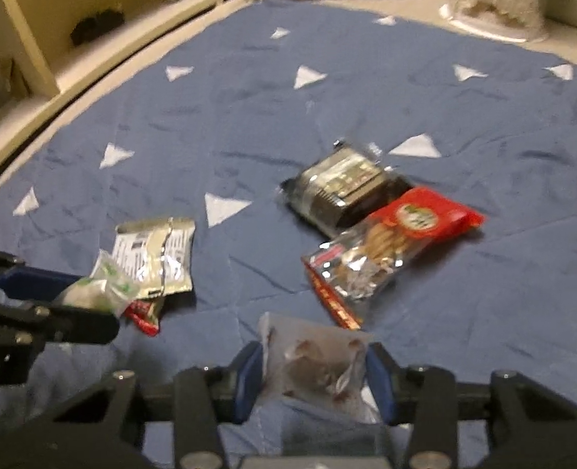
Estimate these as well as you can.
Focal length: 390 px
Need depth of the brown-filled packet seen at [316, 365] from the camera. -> 5.0 in
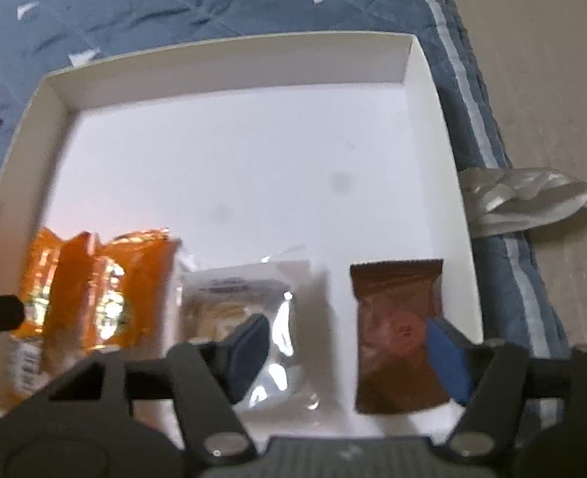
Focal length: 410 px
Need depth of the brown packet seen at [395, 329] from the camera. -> 8.9 in
